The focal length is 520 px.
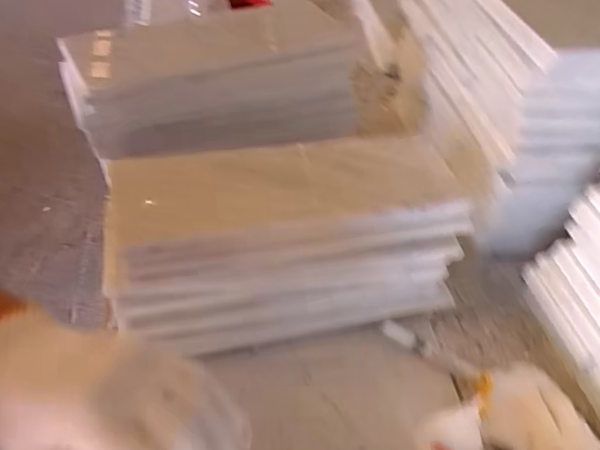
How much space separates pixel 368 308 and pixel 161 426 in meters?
0.308

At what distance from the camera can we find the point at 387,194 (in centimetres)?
46.4

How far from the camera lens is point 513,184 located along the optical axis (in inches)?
21.66

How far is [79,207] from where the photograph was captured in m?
1.695

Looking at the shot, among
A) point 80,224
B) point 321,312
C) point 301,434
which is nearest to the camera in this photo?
point 301,434

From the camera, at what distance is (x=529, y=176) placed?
1.794 feet

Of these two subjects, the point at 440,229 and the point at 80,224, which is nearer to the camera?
the point at 440,229

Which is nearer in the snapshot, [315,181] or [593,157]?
[315,181]

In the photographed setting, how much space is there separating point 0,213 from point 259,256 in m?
1.715

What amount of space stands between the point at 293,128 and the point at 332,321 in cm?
23.8

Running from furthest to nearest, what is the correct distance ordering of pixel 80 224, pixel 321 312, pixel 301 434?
pixel 80 224
pixel 321 312
pixel 301 434

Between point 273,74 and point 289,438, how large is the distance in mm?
367

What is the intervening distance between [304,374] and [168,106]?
0.306 metres

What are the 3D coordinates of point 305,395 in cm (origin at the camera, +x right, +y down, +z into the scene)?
(0.5, 15.4, 47.6)

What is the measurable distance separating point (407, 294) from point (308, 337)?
0.103m

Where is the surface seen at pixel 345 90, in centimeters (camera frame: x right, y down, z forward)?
(5.4, -16.1, 63.5)

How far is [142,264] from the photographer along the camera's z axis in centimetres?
39.9

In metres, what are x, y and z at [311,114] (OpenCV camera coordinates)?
(0.013, -0.133, 0.630)

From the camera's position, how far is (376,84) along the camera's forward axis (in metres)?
0.894

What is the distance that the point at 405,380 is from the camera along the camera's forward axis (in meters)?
0.491

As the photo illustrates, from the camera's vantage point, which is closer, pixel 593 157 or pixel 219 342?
pixel 219 342

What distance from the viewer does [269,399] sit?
0.468 m

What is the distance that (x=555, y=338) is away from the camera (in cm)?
52.1
